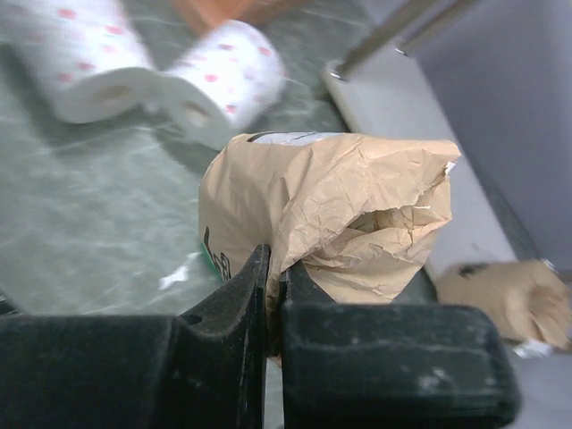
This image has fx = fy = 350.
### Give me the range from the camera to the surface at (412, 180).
About 14.6 cm from the camera.

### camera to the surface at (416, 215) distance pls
Looks like 16.0 cm.

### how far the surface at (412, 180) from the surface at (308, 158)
Roughly 4.4 cm in a straight line.

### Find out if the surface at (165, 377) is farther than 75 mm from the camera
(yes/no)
No.

